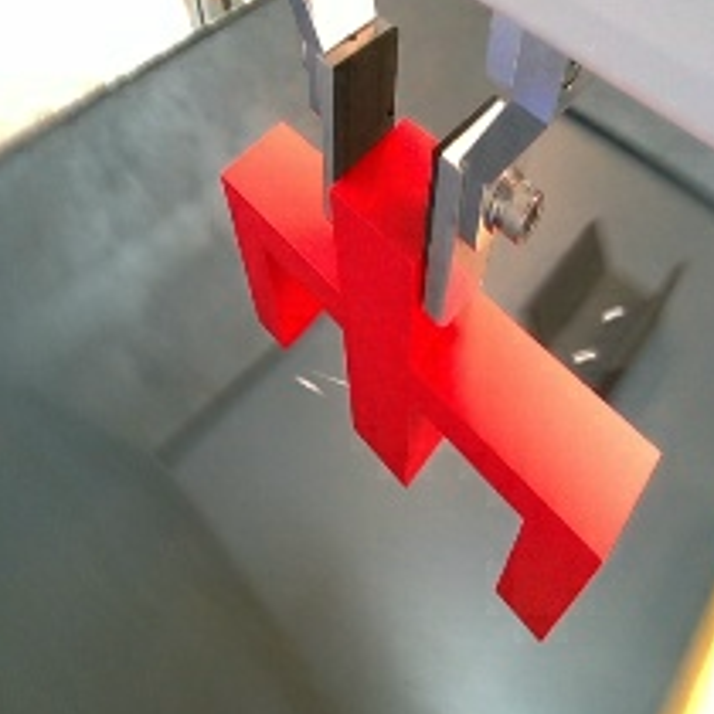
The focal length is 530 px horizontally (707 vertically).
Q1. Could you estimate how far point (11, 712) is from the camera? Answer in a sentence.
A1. The camera sees point (11, 712) at a depth of 228 mm.

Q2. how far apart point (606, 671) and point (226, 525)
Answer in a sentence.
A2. The real-world distance between point (606, 671) and point (226, 525) is approximately 279 mm.

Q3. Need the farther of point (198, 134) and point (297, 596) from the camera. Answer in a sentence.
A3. Seen from the camera, of point (198, 134) and point (297, 596) the further one is point (198, 134).

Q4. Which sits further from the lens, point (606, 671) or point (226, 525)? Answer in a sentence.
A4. Of the two, point (226, 525) and point (606, 671), the farther is point (226, 525).

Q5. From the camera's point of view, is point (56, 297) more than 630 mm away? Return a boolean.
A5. False

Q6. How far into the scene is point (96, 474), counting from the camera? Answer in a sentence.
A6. Along the camera's viewing axis, point (96, 474) is 370 mm out.

